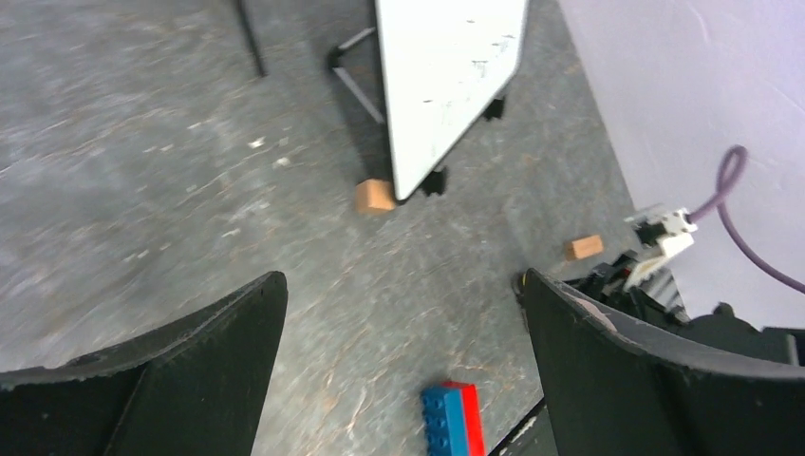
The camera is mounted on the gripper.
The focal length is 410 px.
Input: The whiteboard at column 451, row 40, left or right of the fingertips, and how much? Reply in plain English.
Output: Estimate: 3.9 centimeters to the right.
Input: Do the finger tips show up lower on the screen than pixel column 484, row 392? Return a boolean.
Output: False.
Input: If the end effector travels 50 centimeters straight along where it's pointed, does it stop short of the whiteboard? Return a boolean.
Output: False
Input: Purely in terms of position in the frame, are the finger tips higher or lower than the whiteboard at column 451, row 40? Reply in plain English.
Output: In the frame, the finger tips appear lower than the whiteboard at column 451, row 40.
